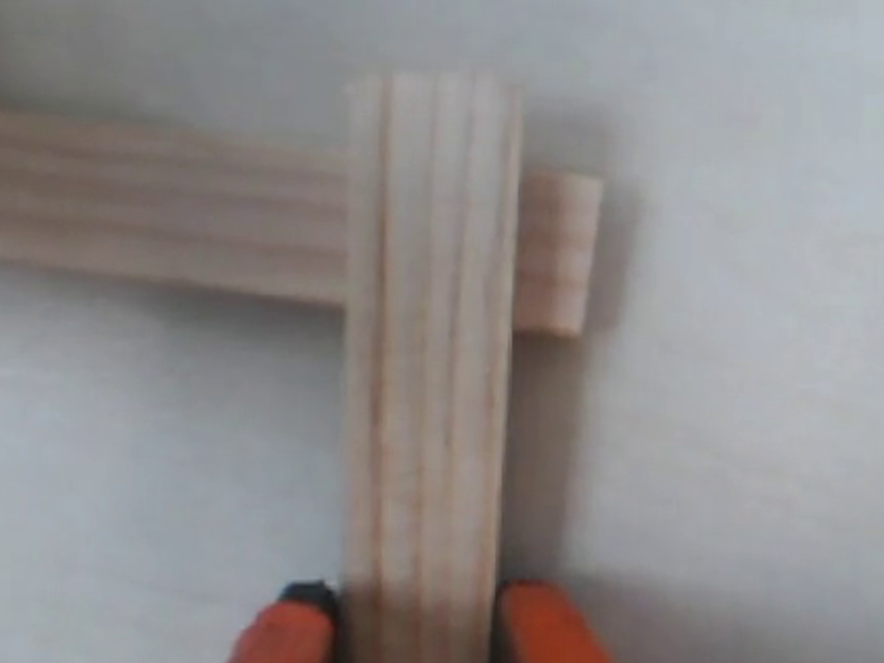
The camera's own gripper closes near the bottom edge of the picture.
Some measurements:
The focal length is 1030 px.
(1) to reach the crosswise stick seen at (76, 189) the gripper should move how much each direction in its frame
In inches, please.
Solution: left by 1, up by 2, forward by 0
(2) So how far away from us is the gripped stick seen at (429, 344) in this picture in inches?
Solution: 4
